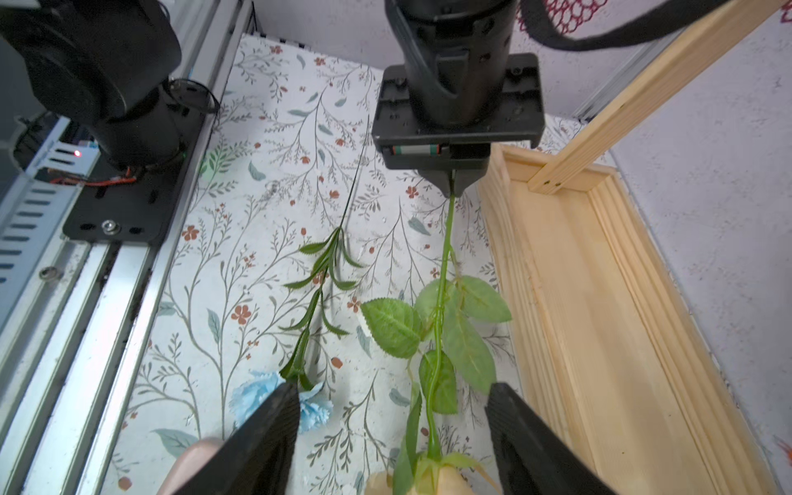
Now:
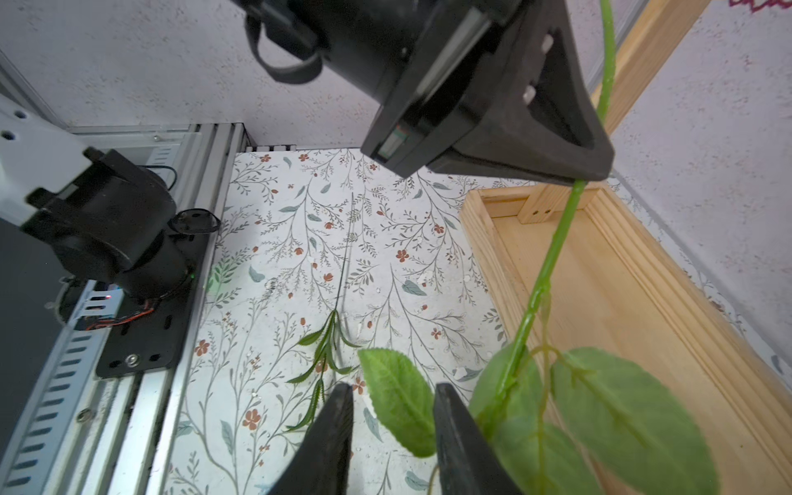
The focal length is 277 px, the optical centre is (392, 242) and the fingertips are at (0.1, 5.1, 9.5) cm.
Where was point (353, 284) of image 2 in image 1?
[359, 208]
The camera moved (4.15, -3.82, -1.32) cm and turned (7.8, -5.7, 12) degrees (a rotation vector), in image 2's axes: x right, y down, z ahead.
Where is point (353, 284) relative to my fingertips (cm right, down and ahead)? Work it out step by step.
In image 1: (359, 208)
Lens distortion: small, but non-square pixels can throw off triangulation
Depth by eye ≈ 35.9 cm
Right of the camera ≈ -5.1 cm
Down from the camera ≈ 5.1 cm
From the fingertips = (right, down, depth) − fingertips = (-5.1, 5.1, 35.9) − (0.1, 5.1, 9.5) = (-5.2, 0.0, 26.4) cm
Would the fingertips close on that exact spot? no
